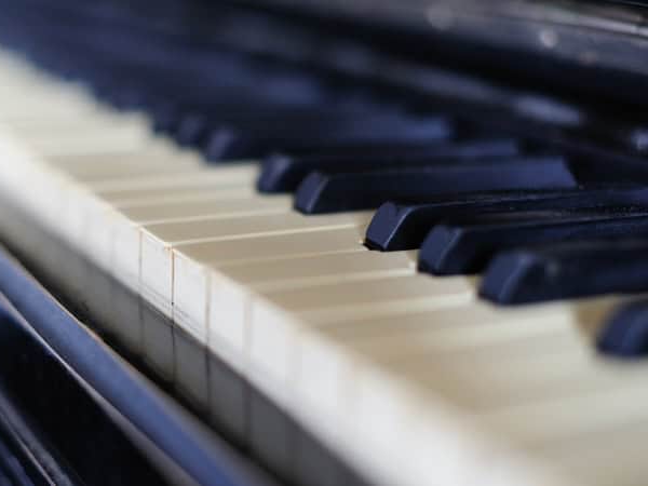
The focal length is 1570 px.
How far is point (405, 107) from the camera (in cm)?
53.4
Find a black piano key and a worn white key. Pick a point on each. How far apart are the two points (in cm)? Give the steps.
Black piano key: at (428, 183), depth: about 41.8 cm
Worn white key: at (213, 233), depth: about 38.2 cm
Offset across the image: about 5.9 cm
Depth offset = 41.8 - 38.2 = 3.6 cm
Total distance = sqrt(offset across the image^2 + depth offset^2) = sqrt(5.9^2 + 3.6^2) = 6.9 cm
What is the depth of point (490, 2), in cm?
47.4
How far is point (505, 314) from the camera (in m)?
0.322
